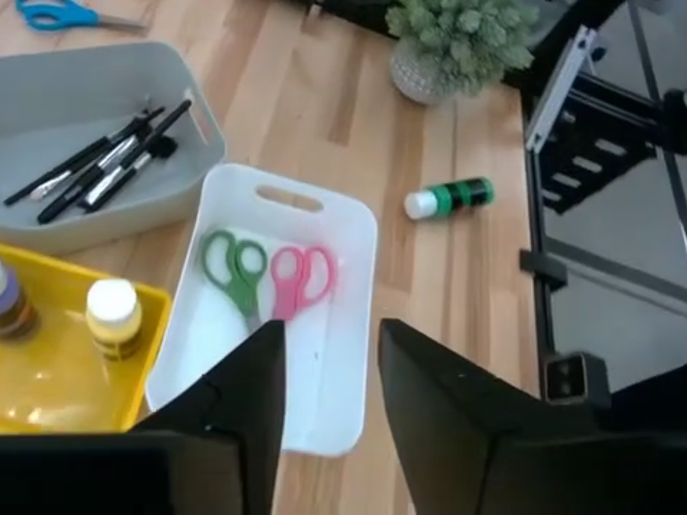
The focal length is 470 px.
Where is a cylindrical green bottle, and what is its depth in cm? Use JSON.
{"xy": [431, 202], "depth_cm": 46.9}
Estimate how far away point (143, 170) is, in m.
0.424
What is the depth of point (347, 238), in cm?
40.2
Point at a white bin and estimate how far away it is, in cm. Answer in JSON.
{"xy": [329, 329], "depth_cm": 40.1}
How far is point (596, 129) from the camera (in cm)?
67.0
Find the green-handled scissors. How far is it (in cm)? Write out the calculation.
Pixel: (241, 288)
Endpoints: (221, 290), (266, 254)
Span in pixels = sqrt((266 - 221)^2 + (290 - 254)^2) = 58 px
Physical span ≈ 5.2 cm
Distance from the camera = focal length * physical span / span in pixels = 470 * 5.2 / 58 = 42.1 cm
